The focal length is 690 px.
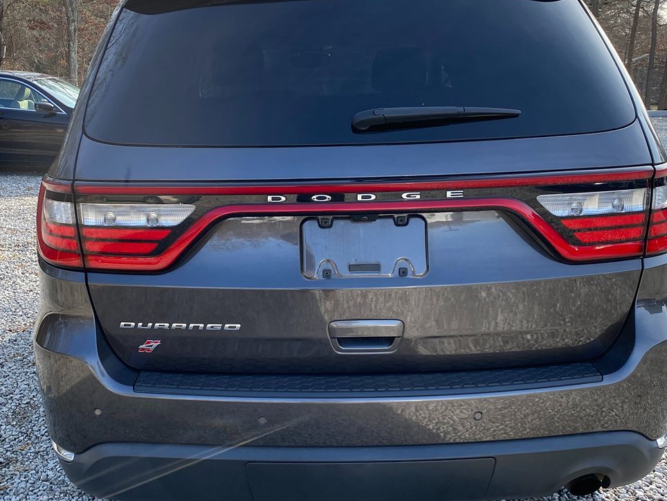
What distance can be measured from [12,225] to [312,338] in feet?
20.4

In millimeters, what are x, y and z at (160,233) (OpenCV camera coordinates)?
(-448, -45, 1772)

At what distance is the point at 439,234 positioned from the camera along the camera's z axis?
1789 millimetres

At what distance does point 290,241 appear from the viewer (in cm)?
176

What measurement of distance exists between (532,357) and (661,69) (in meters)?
42.9

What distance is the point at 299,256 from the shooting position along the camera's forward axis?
5.79ft

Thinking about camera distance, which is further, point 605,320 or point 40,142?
point 40,142

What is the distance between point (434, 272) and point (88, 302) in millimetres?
916

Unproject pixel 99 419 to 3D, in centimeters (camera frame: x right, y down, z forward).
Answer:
(-62, 45, 184)

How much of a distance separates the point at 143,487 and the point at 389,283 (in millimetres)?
875

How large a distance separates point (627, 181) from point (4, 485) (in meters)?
2.47

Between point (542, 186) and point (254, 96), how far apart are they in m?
0.78

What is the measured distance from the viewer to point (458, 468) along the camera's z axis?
73.0 inches

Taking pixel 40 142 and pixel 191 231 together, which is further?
pixel 40 142

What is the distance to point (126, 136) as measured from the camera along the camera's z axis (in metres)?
1.81

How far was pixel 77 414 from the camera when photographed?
1.87m

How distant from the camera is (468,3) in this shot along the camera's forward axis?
79.2 inches

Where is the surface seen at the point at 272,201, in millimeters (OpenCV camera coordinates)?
(-155, -124, 1733)

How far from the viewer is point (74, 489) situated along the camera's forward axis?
2.65m

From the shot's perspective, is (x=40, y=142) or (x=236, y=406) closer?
(x=236, y=406)

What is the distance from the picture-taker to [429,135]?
179 cm
